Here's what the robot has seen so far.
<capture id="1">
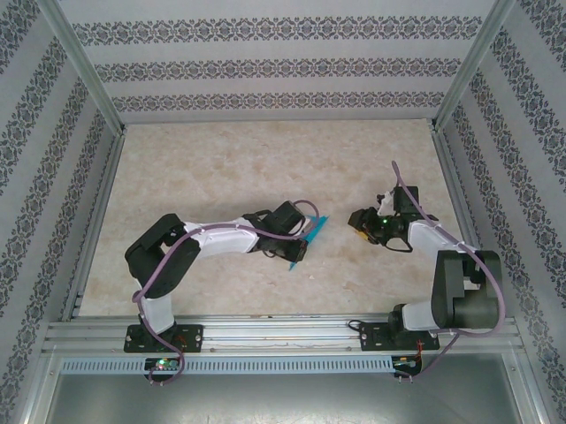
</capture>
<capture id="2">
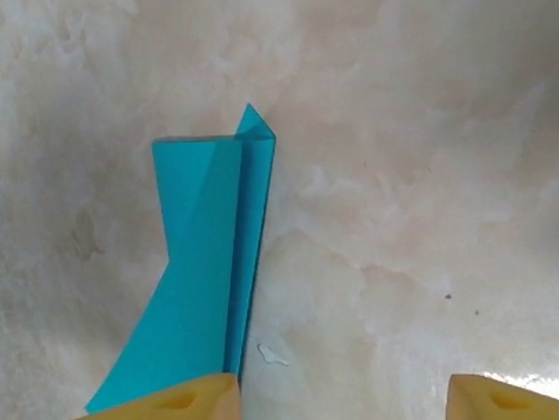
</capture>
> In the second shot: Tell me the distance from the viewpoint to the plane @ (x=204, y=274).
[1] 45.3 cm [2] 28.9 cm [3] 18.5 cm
3
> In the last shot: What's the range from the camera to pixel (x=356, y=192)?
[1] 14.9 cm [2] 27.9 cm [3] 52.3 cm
1
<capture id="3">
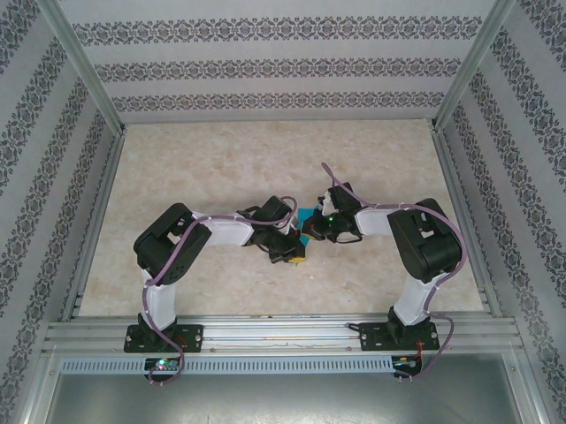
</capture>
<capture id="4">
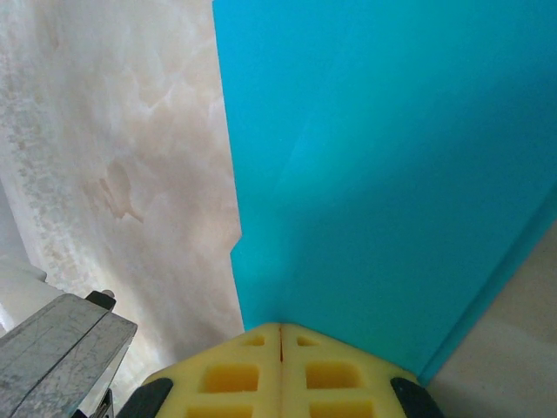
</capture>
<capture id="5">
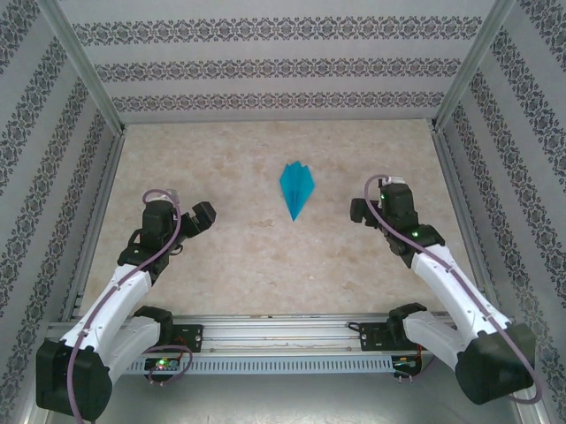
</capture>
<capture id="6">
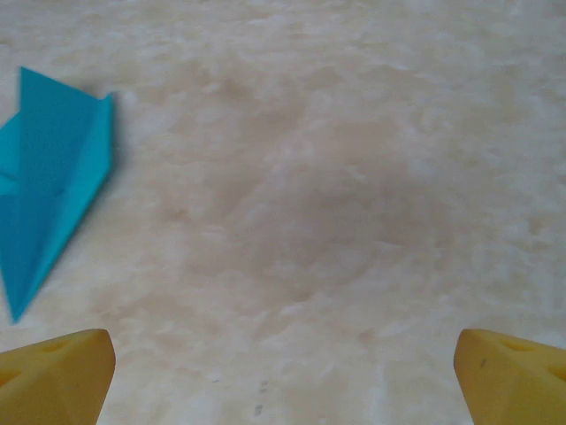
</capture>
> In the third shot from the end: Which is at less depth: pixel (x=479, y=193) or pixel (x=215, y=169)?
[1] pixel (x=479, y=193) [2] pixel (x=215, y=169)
1
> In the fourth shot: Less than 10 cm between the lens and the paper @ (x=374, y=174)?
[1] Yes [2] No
1
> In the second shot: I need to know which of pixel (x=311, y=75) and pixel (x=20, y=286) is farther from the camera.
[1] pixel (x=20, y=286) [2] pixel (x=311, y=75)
1
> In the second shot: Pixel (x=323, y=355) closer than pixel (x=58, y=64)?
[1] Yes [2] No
1
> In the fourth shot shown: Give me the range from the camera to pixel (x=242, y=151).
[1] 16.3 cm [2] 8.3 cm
2
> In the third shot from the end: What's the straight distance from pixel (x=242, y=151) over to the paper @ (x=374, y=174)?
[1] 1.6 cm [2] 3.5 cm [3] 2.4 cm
2
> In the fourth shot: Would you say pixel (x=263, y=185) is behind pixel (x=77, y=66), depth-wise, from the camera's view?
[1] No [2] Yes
1
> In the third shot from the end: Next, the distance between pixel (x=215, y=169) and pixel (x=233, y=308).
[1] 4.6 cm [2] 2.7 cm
1
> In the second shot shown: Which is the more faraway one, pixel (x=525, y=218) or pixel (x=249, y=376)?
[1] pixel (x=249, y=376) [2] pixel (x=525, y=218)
1
